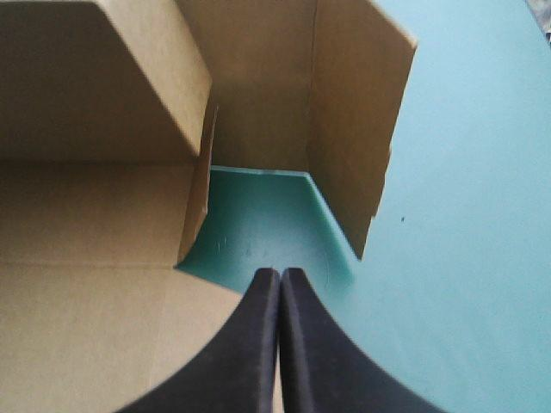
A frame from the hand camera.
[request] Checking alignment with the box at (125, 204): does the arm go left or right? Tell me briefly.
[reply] Going by the photo, left.
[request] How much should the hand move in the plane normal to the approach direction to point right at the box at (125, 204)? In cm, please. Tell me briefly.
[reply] Move the gripper 13.2 centimetres left and 7.3 centimetres down.
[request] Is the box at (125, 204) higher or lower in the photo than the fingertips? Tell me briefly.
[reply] The box at (125, 204) is higher in the photo.
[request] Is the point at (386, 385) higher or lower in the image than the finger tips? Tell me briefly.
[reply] In the image, the point at (386, 385) appears lower than the finger tips.
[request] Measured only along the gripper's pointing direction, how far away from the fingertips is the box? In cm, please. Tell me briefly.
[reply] It's 24.0 centimetres.
